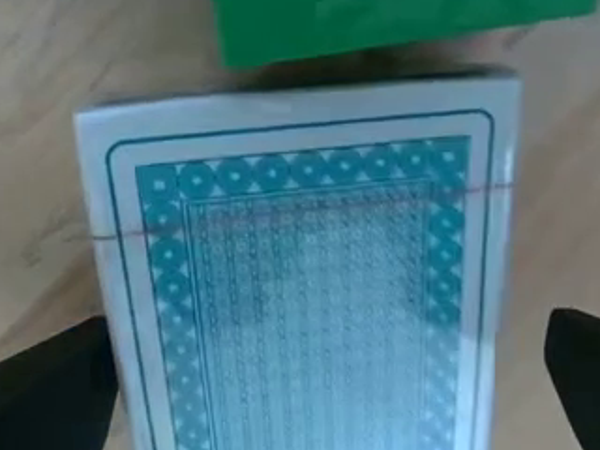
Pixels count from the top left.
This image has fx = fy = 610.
greater camera distance (pixel column 454, row 430, pixel column 351, row 120): pixel column 454, row 430
estimated depth of pixel column 471, row 360: 0.109 metres
depth of pixel column 66, row 407: 0.084 metres
depth to pixel column 450, row 158: 0.095 metres
distance camera to pixel column 102, row 209: 0.089 metres
